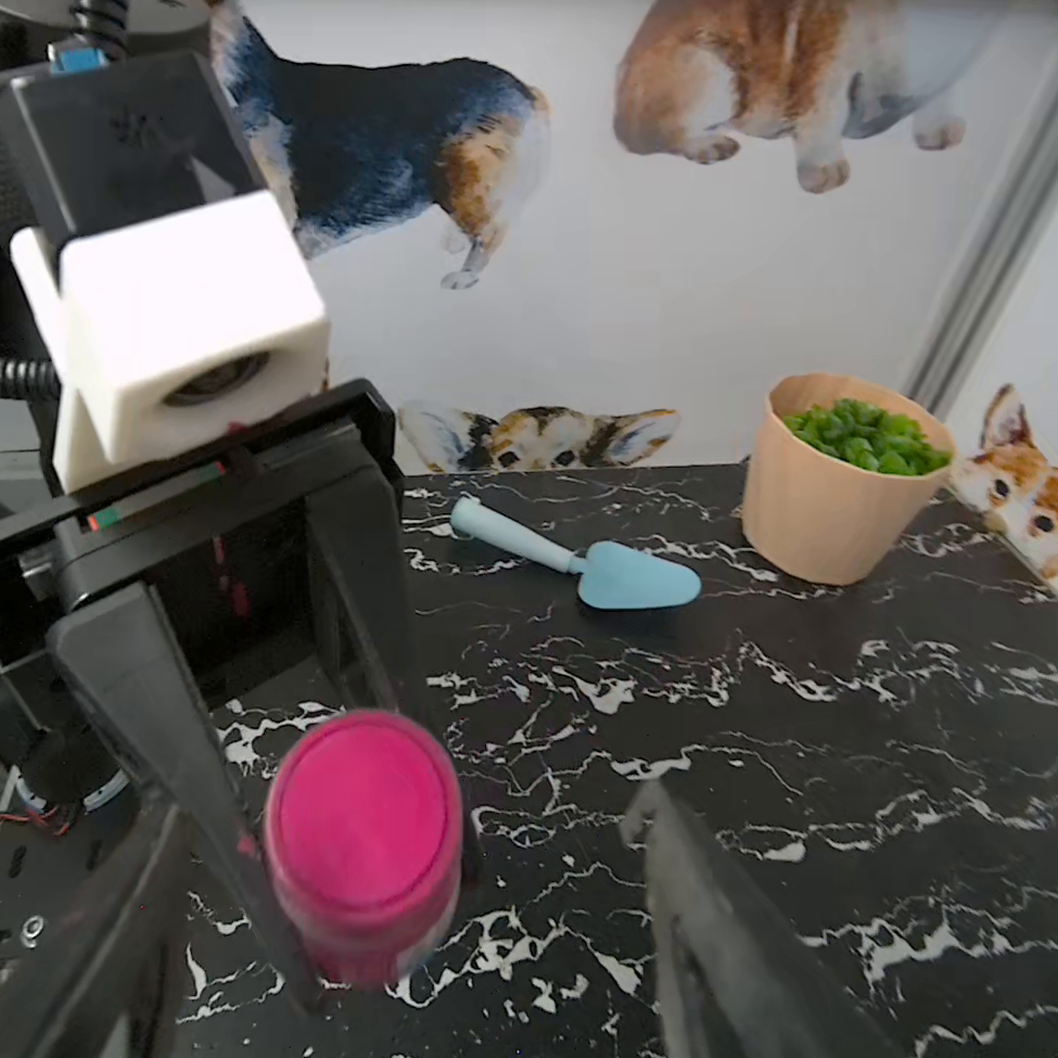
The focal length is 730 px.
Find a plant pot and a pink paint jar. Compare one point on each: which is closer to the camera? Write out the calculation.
Plant pot: pixel (824, 514), depth ~ 54.3 cm
Pink paint jar: pixel (368, 813), depth ~ 11.3 cm
Compare the depths: 11.3 < 54.3
Closer: pink paint jar
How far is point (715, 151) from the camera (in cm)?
59.6
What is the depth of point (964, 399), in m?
0.712
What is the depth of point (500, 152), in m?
0.577
